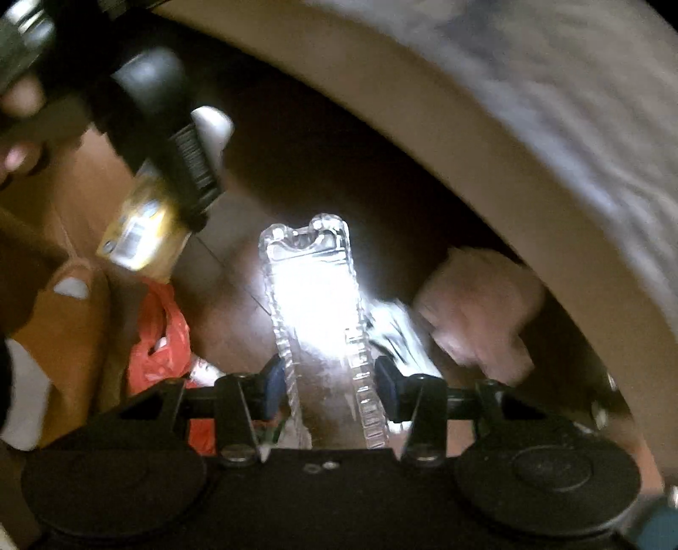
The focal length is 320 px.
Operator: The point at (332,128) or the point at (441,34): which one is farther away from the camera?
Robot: The point at (332,128) is farther.
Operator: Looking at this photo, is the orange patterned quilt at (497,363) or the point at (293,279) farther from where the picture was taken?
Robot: I can't answer that: there isn't an orange patterned quilt in the photo.
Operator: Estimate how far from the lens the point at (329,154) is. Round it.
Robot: The depth is 0.34 m.
